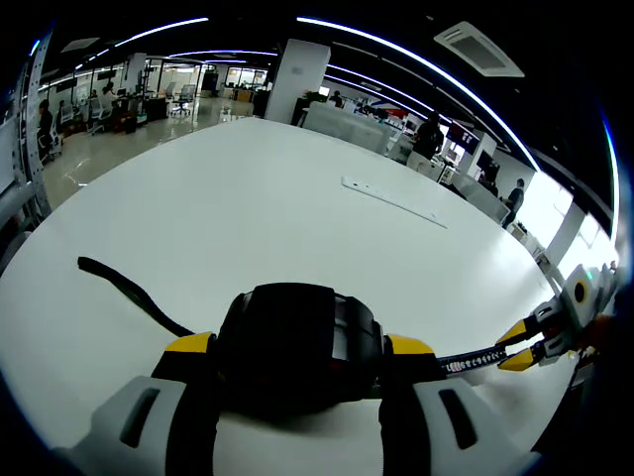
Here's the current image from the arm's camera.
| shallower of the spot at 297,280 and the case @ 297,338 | the case @ 297,338 |
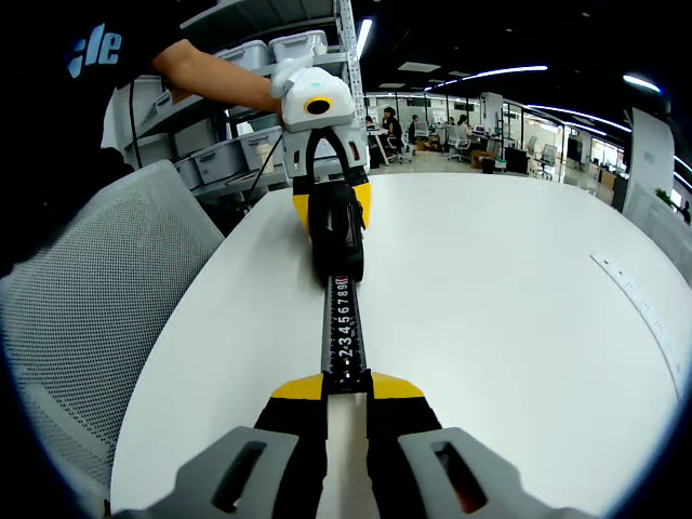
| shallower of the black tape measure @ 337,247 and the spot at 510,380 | the spot at 510,380 |
